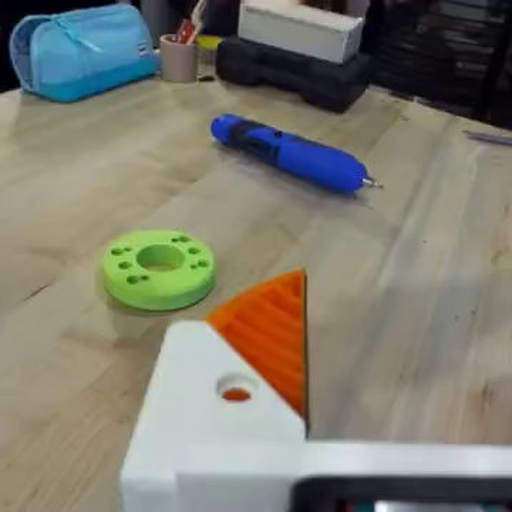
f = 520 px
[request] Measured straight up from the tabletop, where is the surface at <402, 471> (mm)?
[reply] 216 mm
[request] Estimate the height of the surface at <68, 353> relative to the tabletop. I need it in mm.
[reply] 0 mm
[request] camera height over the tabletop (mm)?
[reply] 276 mm
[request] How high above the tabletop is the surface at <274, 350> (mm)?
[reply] 202 mm
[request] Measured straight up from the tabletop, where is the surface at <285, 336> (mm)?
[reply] 201 mm
